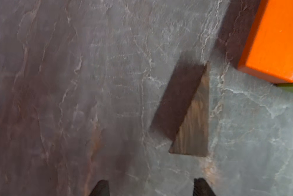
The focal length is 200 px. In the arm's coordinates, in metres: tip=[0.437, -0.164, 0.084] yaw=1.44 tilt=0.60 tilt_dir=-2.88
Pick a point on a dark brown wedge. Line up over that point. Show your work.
Dark brown wedge: pixel (193, 121)
Where the gripper would land: (172, 149)
Error right in the image ≈ 0.019 m
Error up in the image ≈ 0.025 m
Image right, in the arm's axes = (cos(yaw), sin(yaw)) = (cos(1.44), sin(1.44)) = (0.130, 0.991)
Image up, in the arm's axes = (-sin(yaw), cos(yaw)) = (-0.991, 0.130)
Move = error right × image right + error up × image up = 0.019 × (0.130, 0.991) + 0.025 × (-0.991, 0.130) = (-0.022, 0.022) m
Goal = tip + move = (0.437, -0.164) + (-0.022, 0.022) = (0.415, -0.142) m
Distance to move = √((-0.022)² + 0.022²) = 0.031 m
Already lined up (within 0.02 m)? 0.031 ≥ 0.02, so no
